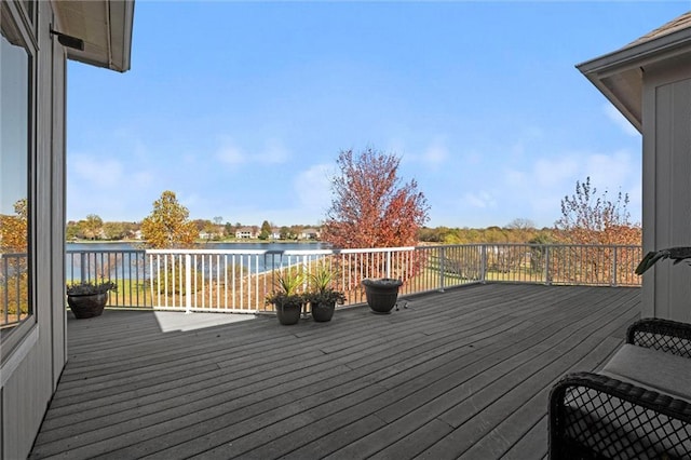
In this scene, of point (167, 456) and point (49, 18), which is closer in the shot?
point (167, 456)

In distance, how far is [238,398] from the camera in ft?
7.51

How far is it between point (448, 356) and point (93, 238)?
799 centimetres

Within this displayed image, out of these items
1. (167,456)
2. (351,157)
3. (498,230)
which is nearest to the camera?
(167,456)

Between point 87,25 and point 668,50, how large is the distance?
16.8 ft

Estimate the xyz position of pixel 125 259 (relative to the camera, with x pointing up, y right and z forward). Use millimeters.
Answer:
(-483, -3572, 5121)

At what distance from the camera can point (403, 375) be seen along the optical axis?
266cm

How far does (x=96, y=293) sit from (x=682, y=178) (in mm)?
6802

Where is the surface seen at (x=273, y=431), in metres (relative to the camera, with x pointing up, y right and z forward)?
(-1.22, -0.43, 1.91)

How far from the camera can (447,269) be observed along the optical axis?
22.4ft

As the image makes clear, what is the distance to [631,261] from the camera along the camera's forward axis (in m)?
8.27

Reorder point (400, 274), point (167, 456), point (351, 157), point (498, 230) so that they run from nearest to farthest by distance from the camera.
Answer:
point (167, 456) < point (400, 274) < point (351, 157) < point (498, 230)

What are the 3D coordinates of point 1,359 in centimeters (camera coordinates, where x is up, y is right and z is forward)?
(-52, -138, 126)

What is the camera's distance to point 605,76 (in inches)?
120

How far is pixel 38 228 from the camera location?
1.92 metres

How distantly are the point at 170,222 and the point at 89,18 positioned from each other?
9146 millimetres

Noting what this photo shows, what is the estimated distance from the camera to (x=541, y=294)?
6.32m

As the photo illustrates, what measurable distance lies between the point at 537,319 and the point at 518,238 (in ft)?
32.6

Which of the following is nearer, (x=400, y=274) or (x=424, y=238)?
(x=400, y=274)

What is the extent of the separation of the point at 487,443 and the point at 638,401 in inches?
37.2

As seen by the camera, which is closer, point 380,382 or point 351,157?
point 380,382

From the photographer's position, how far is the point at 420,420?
2002 mm

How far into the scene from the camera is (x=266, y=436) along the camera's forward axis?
73.0 inches
